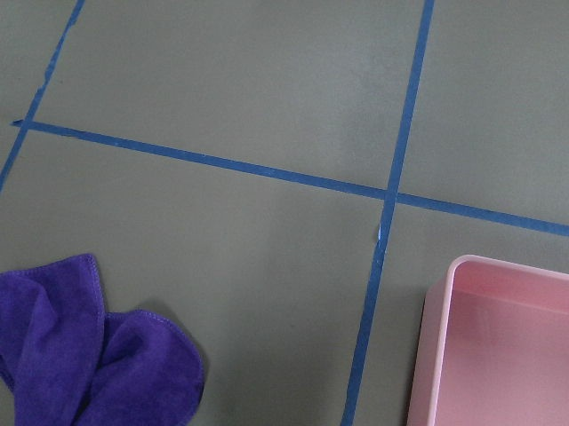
Question: Pixel (415, 252) vs pixel (159, 86), which is nearer the lens?
a: pixel (415, 252) b: pixel (159, 86)
Answer: a

Question: Compare pixel (158, 258) with pixel (19, 43): which one is closer to the camera?
a: pixel (158, 258) b: pixel (19, 43)
Answer: a

Question: How far is pixel (81, 199) from me, looking through this camera?
a: 431 millimeters b: 723 millimeters
Answer: a

